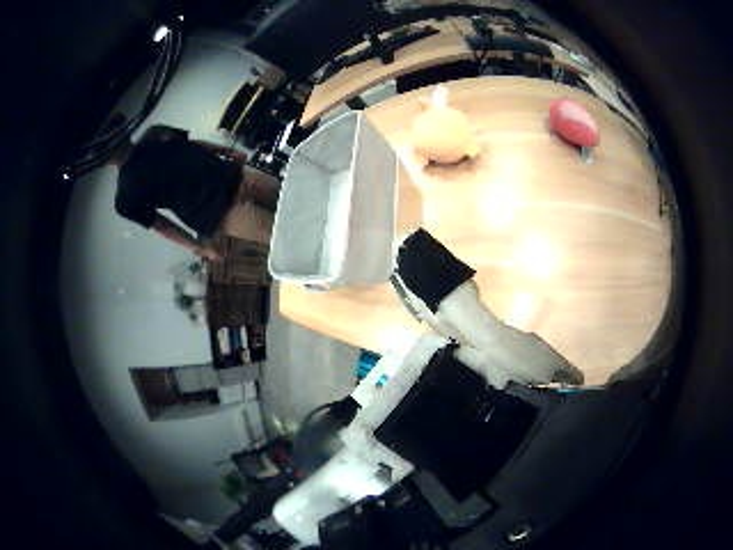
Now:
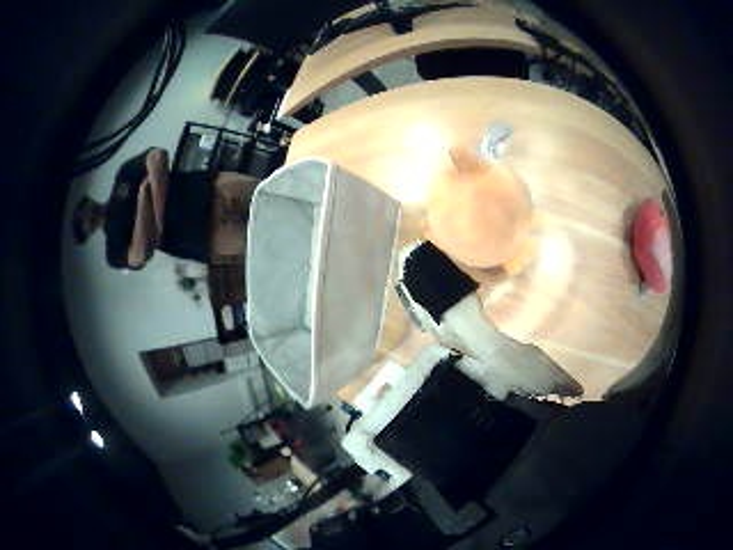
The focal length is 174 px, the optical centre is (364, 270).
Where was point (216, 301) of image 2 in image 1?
[213, 321]
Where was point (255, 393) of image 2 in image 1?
[251, 427]
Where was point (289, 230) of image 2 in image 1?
[314, 186]
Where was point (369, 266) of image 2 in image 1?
[383, 176]
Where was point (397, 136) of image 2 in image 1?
[390, 124]
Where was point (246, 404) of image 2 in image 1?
[242, 437]
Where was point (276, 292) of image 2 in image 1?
[299, 231]
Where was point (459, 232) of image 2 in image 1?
[432, 134]
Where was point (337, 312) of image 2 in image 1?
[366, 187]
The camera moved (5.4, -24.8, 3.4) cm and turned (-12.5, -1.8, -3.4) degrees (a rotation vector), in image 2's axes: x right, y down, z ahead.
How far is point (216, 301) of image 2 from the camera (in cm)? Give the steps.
Match in image 1: (213, 321)
Lens distortion: too large to triangulate
Estimated depth ≈ 176.1 cm
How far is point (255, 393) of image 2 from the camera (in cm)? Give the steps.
Match in image 1: (251, 427)
Lens distortion: too large to triangulate
Estimated depth ≈ 277.9 cm
